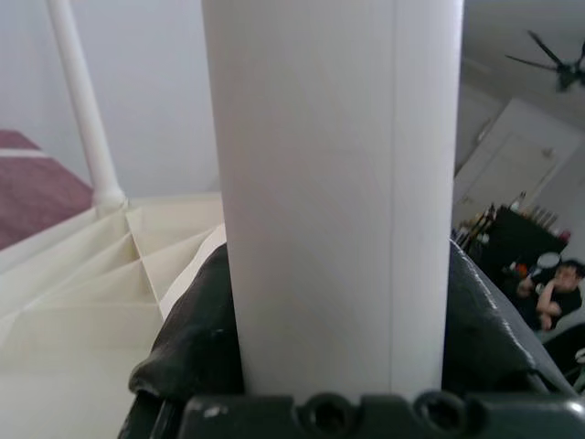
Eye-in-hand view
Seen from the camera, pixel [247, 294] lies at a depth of 5.8cm.
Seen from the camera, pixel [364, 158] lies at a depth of 6.1cm.
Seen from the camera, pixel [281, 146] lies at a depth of 6.2cm.
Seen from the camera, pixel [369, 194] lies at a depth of 6.1cm.
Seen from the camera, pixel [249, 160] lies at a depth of 6.4cm.
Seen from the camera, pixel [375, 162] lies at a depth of 6.1cm.
